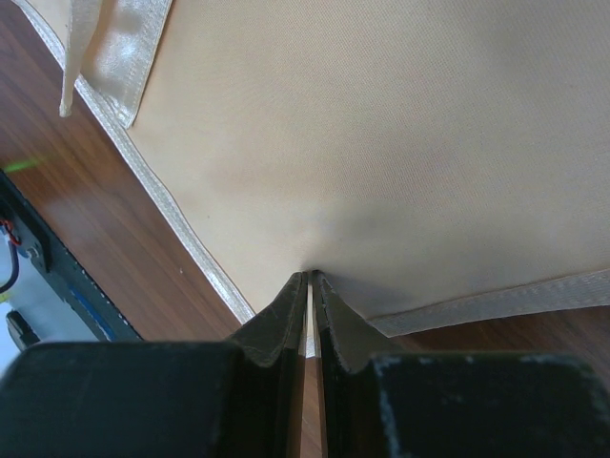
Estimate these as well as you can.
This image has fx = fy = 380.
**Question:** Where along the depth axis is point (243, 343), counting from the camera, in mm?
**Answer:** 79

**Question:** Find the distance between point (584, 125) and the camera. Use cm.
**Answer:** 7.8

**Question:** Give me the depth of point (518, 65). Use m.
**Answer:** 0.080

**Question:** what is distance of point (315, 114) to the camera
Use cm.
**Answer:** 11.6

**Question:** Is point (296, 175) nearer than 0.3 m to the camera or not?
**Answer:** yes

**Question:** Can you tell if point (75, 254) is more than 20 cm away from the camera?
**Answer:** yes

